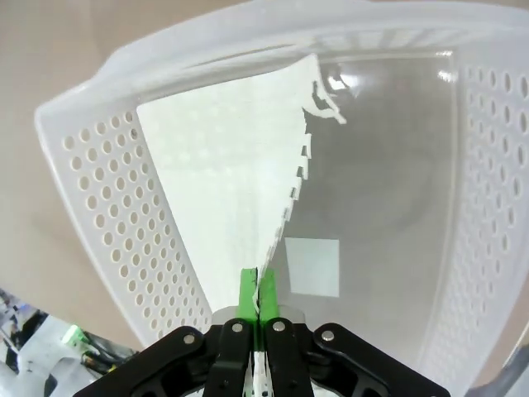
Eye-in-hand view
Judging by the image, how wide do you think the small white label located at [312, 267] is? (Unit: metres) About 0.036 m across.
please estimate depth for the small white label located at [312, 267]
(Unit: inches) Depth: 7.9 in.
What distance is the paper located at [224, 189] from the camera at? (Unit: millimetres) About 190 mm.
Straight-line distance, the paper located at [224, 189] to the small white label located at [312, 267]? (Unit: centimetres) Around 7.9 cm.
